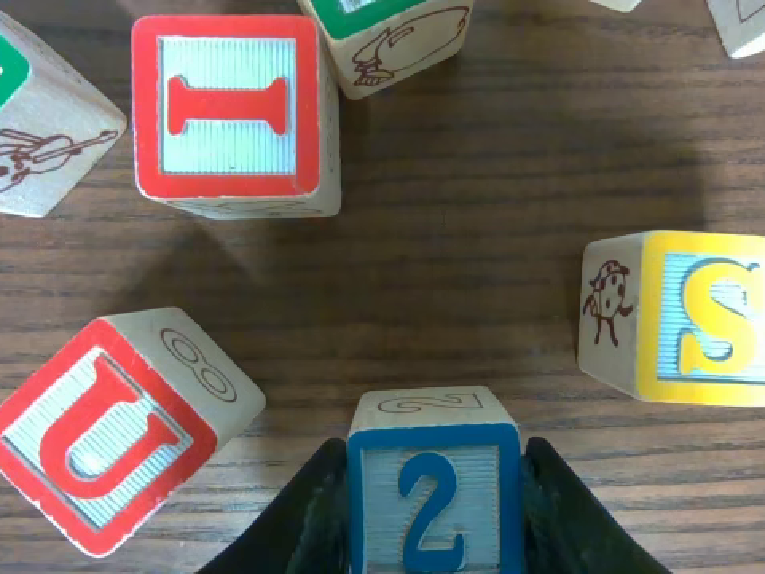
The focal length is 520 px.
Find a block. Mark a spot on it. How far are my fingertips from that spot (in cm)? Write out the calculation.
Where the fingertips would meet: at (420, 471), depth ~ 9.5 cm
Block: at (141, 399), depth ~ 8.5 cm
Forward = object depth - fingertip depth = 8.5 - 9.5 = -1.0 cm
Right of the fingertips ~ -4.6 cm
Down from the fingertips ~ -1.5 cm
Straight-line distance = sqrt(forward**2 + right**2 + down**2) = sqrt((-1.0)**2 + (-4.6)**2 + (-1.5)**2) = 4.9 cm
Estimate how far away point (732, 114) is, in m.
0.120
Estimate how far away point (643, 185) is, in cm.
11.9
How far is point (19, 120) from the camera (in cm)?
8.8
